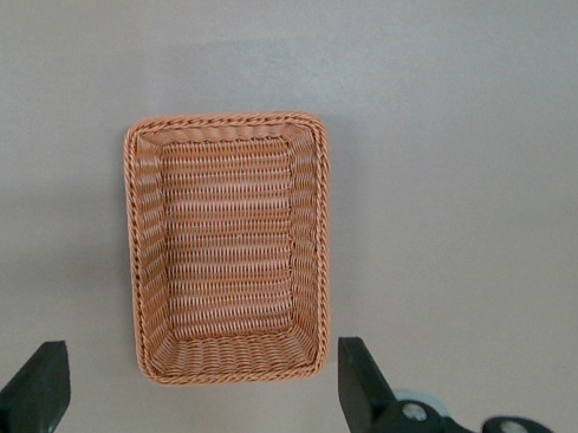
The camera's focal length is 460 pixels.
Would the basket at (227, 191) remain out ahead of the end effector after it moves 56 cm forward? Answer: No.
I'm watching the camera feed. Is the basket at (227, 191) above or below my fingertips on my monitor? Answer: Above.
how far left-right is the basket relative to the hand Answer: Right: 0.6 cm.
